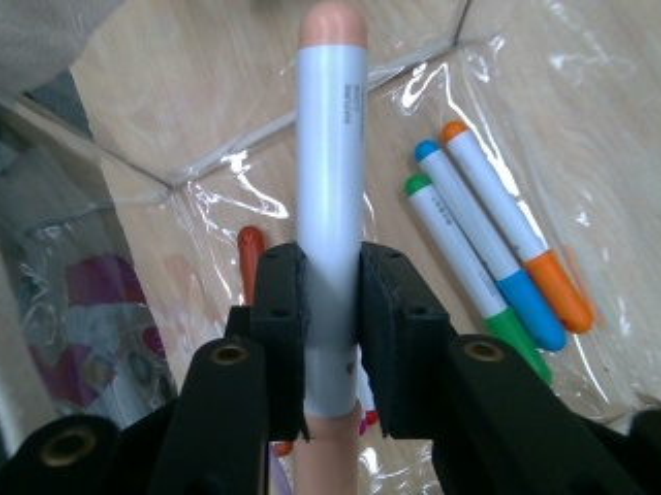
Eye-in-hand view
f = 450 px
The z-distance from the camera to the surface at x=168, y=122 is eleven inches.
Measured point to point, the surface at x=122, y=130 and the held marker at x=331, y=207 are nine inches apart.
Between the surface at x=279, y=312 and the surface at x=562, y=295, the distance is eight inches.
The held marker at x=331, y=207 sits four inches from the camera.
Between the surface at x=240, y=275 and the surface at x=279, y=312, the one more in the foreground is the surface at x=279, y=312.
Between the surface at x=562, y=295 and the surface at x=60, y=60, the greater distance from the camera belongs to the surface at x=562, y=295.
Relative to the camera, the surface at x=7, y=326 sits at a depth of three inches.
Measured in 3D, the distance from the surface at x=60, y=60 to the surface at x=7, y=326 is four inches.
